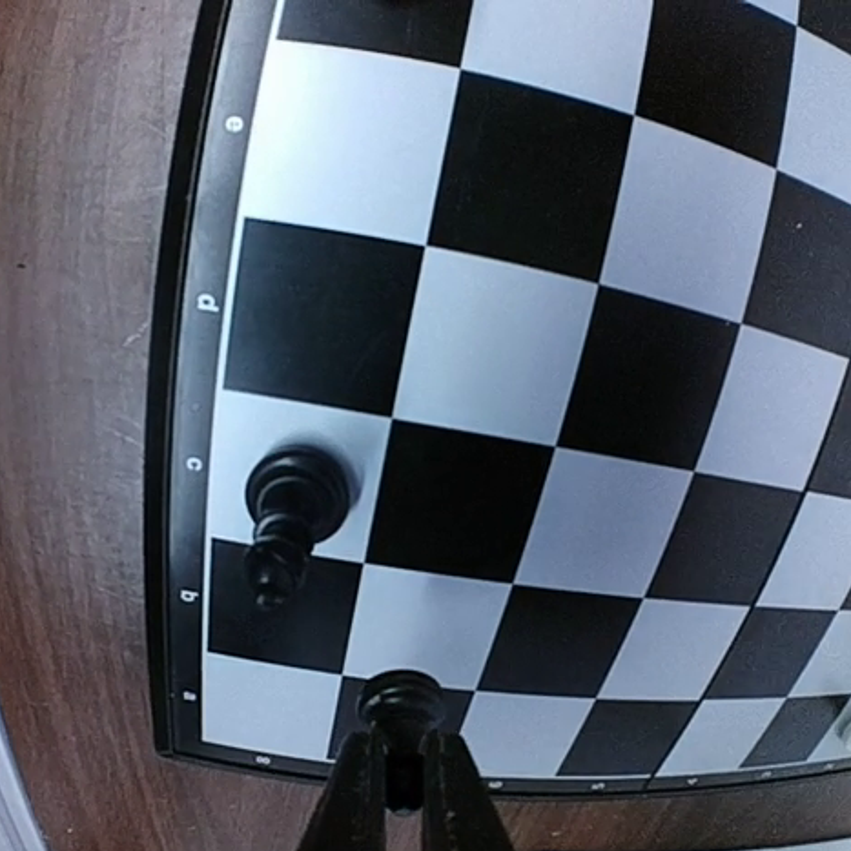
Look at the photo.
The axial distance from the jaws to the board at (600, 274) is 4.3 cm.
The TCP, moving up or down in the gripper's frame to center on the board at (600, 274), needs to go 7.1 cm up.
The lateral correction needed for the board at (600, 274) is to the right.
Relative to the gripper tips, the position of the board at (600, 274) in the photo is higher.
